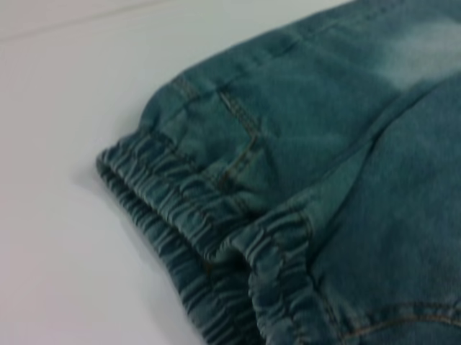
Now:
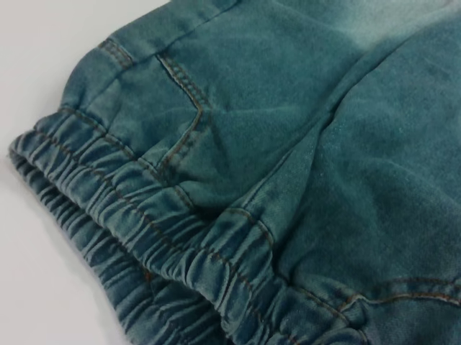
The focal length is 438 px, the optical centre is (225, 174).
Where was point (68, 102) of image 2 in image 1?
[145, 124]
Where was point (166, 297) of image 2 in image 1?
[224, 287]
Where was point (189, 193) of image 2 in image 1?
[244, 200]
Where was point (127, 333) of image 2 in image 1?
[189, 314]
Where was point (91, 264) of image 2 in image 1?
[161, 255]
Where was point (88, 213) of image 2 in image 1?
[159, 213]
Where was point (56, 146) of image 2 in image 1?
[135, 159]
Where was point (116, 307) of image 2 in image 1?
[180, 291]
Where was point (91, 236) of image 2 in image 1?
[161, 232]
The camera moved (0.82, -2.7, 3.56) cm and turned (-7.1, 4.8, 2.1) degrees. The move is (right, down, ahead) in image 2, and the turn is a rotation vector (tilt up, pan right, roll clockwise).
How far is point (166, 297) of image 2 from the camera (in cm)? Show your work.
Same point in image 1: (224, 287)
Lens distortion: small
Without the rotation = (224, 287) rotated by (7.1, -4.8, -2.1) degrees = (191, 232)
Disparity in y = 232 − 297 = -65 px
Pixels from centre = 232 − 174 = 58 px
Depth = (focal length × move down − pixels from centre × move ahead) / disparity = (438 × (-2.7) − 58 × 3.56) / (-65) = (-1182.6 − 206.48) / (-65) = -1389.08 / (-65) = 21.4 cm
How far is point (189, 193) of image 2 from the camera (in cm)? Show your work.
Same point in image 1: (244, 200)
Lens distortion: small
Without the rotation = (244, 200) rotated by (7.1, -4.8, -2.1) degrees = (207, 146)
Disparity in y = 146 − 193 = -47 px
Pixels from centre = 146 − 174 = -28 px
Depth = (focal length × move down − pixels from centre × move ahead) / disparity = (438 × (-2.7) − (-28) × 3.56) / (-47) = (-1182.6 − (-99.68)) / (-47) = -1082.92 / (-47) = 23.0 cm
